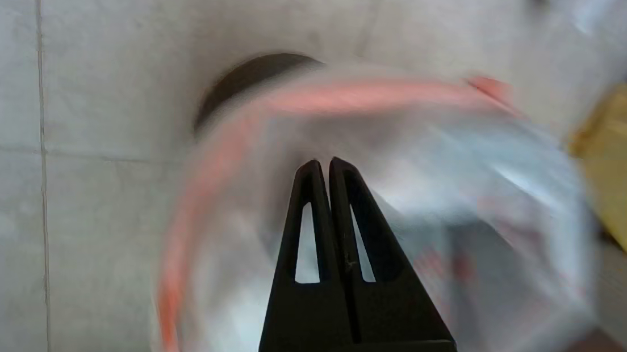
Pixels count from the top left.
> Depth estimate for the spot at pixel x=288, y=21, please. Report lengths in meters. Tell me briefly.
Its depth is about 0.390 m.
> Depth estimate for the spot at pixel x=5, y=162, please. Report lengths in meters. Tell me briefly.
Its depth is about 0.340 m.
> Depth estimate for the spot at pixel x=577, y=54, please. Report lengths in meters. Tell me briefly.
Its depth is about 0.606 m.
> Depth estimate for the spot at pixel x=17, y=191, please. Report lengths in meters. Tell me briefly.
Its depth is about 0.355 m.
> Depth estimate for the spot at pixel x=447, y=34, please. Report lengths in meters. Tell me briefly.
Its depth is about 0.481 m.
